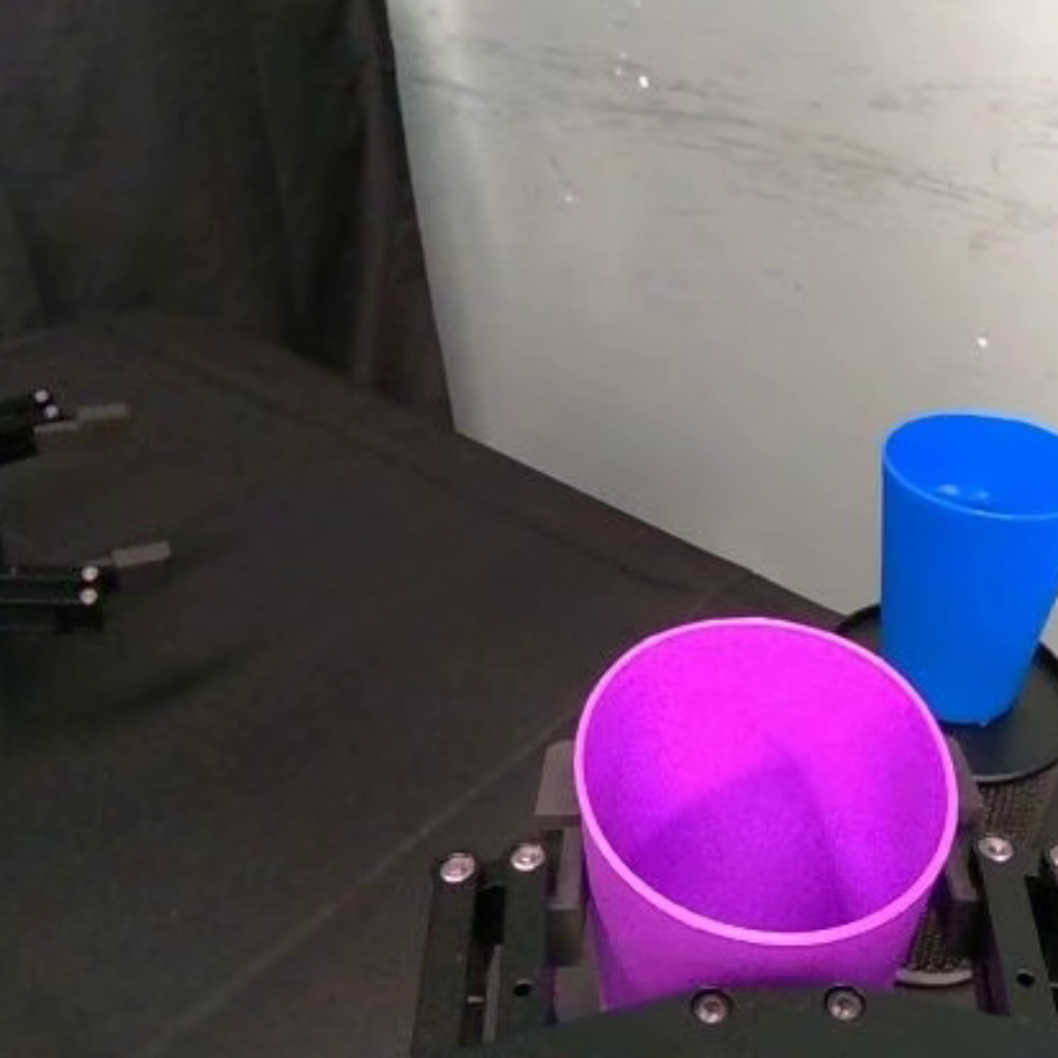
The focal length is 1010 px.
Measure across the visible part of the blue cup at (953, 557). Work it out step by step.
Physical size ≈ 5.1 cm
Edges: (885, 529), (1053, 598)
Size in pixels = √((1053 - 885)² + (598 - 529)²) = 182 px
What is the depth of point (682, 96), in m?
0.81
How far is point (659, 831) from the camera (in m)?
0.17
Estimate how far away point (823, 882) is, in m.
0.17
